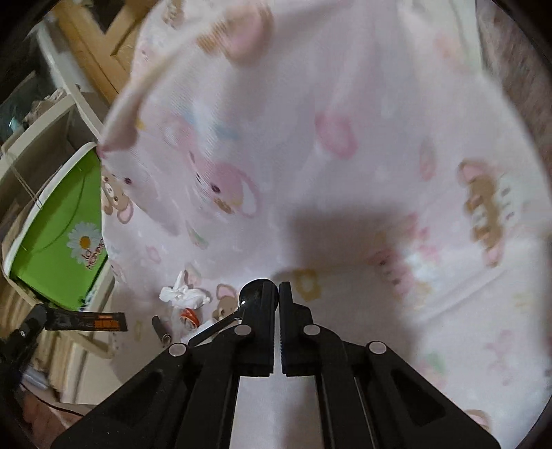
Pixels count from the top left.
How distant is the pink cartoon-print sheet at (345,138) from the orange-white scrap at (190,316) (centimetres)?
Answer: Around 22.1cm.
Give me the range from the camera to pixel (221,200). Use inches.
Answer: Around 5.3in.
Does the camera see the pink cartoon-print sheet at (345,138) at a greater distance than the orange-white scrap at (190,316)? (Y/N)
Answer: N.
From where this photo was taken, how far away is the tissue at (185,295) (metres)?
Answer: Around 0.238m.
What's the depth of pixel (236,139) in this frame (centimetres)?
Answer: Around 10.1cm.
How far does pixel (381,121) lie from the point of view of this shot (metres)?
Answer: Around 0.087m.
